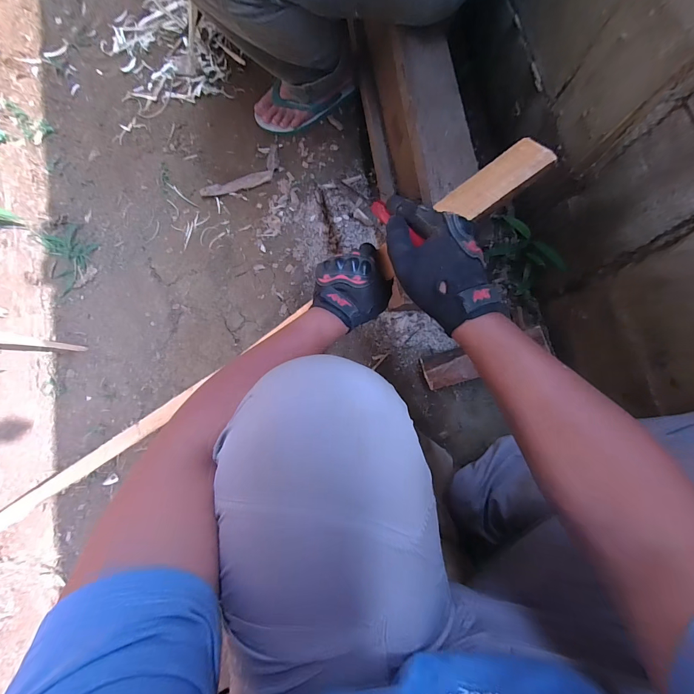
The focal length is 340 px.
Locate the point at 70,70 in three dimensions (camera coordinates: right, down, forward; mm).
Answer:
(-666, -667, 817)

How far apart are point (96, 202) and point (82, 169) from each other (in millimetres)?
86

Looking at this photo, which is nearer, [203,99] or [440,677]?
[440,677]

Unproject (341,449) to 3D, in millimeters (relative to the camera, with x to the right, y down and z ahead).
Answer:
(-4, 67, 221)

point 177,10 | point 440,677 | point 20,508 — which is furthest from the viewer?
point 177,10

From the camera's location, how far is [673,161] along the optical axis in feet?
1.397

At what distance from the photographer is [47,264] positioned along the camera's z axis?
774 millimetres

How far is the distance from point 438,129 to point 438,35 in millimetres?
234

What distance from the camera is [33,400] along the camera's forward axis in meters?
0.721

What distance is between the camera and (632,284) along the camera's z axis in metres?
0.519

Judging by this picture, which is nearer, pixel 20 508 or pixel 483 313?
pixel 483 313

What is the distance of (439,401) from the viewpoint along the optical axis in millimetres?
727

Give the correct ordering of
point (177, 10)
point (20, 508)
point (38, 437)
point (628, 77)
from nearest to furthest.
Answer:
point (628, 77) < point (20, 508) < point (38, 437) < point (177, 10)

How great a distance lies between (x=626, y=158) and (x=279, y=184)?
0.647m

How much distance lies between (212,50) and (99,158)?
0.364m

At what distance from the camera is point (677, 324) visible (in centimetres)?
46.3

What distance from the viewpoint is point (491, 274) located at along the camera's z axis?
780mm

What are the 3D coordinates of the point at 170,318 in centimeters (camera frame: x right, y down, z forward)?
(-39.3, -6.3, 75.5)

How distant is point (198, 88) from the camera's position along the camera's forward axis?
793 millimetres

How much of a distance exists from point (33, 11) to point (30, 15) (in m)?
0.013

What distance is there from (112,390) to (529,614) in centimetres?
81.8

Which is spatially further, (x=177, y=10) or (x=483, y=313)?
(x=177, y=10)

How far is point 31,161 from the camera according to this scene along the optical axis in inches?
31.66
